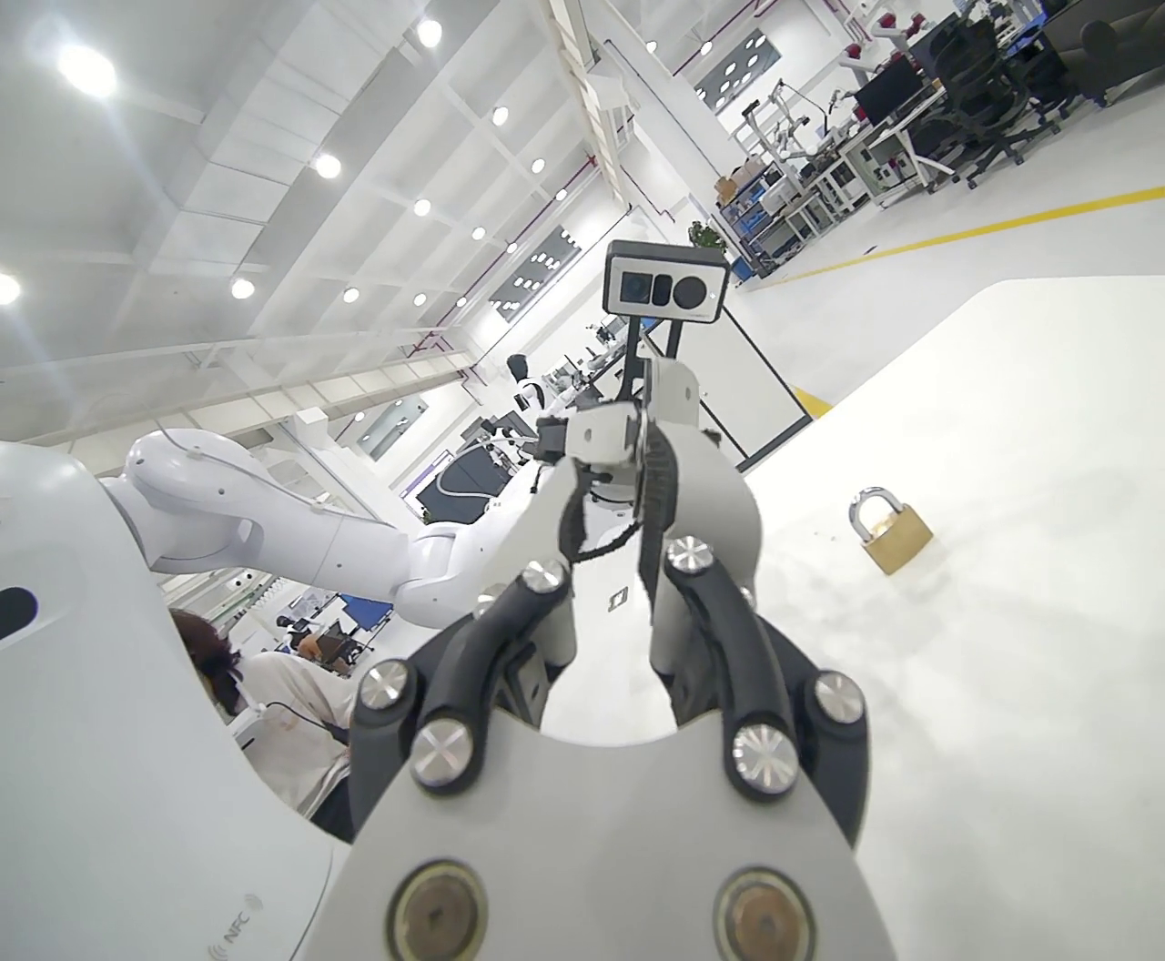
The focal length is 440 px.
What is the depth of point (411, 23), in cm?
283.3
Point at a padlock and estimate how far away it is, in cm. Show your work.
Position in the image: (896, 541)
Edge pixels: (862, 544), (909, 506)
Span in pixels = sqrt((909 - 862)^2 + (544 - 506)^2) = 60 px
Real span ≈ 4.3 cm
Depth = focal length * real span / span in pixels = 440 * 4.3 / 60 = 31.5 cm
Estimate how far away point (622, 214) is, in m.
5.961
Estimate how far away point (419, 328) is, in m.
6.090
